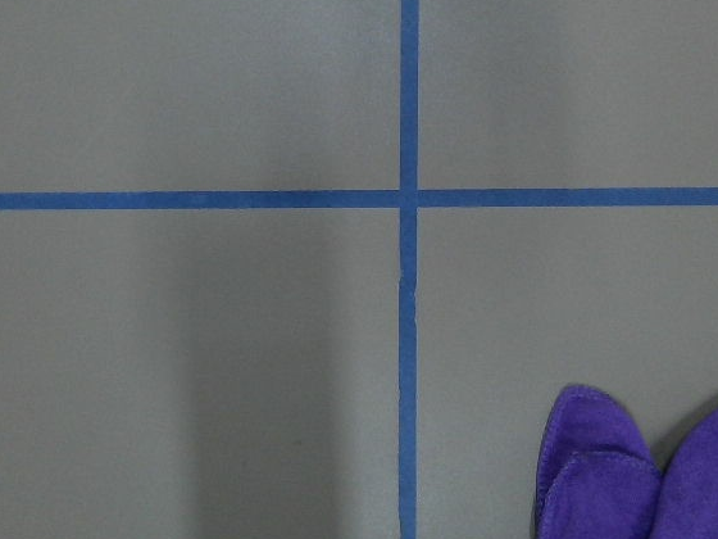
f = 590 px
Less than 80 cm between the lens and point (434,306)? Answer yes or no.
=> Yes
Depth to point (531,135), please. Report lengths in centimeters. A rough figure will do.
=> Looks like 33 cm.
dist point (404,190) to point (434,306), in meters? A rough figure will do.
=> Close to 0.07 m.
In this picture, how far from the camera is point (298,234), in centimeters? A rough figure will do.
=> It's about 34 cm away.
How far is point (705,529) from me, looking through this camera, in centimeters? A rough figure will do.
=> Approximately 31 cm.
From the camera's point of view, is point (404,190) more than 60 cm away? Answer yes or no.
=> No
